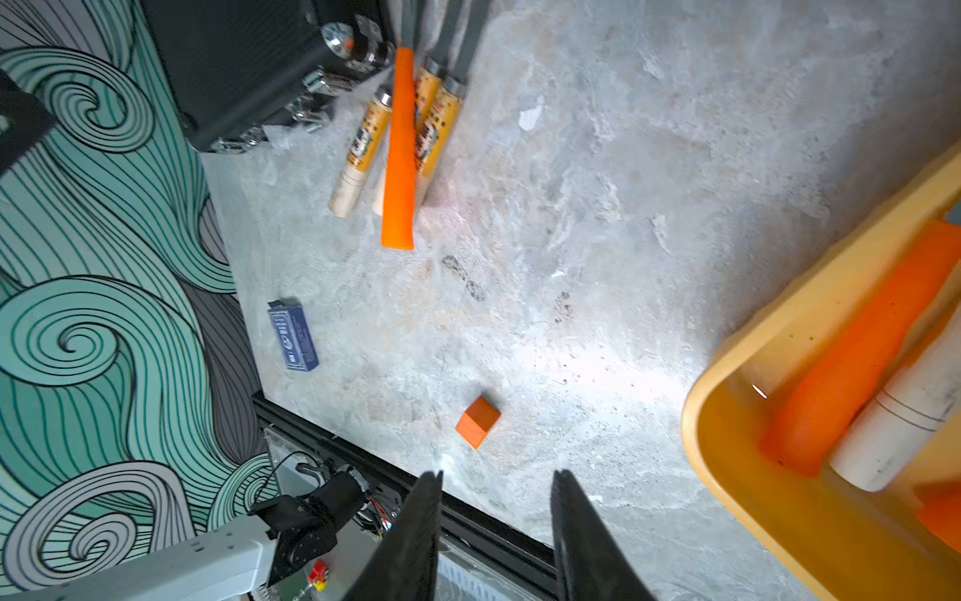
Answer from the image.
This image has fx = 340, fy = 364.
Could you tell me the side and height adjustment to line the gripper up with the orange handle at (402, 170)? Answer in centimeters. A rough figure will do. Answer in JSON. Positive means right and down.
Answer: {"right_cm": -7, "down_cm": -5}
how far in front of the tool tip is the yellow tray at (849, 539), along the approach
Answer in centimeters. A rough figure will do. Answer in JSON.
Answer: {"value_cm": 5}
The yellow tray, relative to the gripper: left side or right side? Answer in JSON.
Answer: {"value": "right"}
